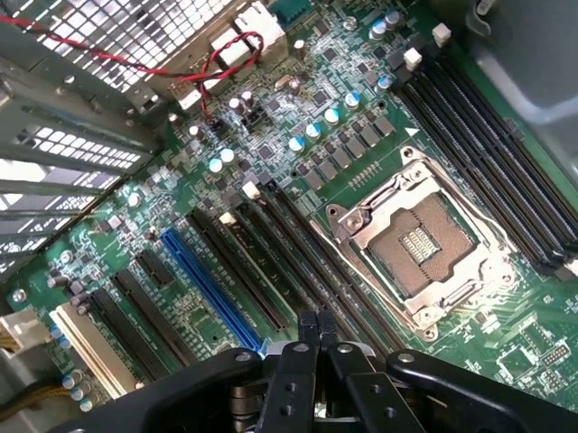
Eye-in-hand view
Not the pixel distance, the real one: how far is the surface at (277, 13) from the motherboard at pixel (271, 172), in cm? About 9.3 cm.
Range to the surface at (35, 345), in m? 0.218 m, roughly.
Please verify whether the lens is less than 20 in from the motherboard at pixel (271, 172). Yes.
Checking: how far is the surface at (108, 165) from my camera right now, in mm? About 190 mm.
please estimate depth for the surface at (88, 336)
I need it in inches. 8.5 in, roughly.
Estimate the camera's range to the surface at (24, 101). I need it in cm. Depth: 11.8 cm.
